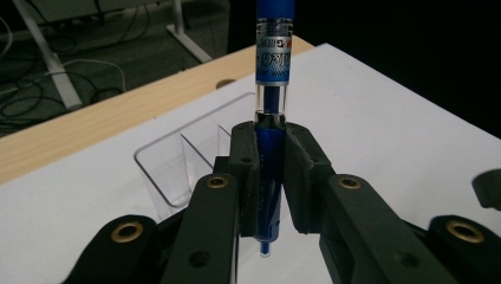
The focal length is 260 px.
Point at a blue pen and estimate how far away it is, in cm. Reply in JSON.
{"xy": [272, 156], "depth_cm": 10.9}
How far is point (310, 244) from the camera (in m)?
0.27
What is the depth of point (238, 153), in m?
0.09
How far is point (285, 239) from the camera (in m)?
0.27
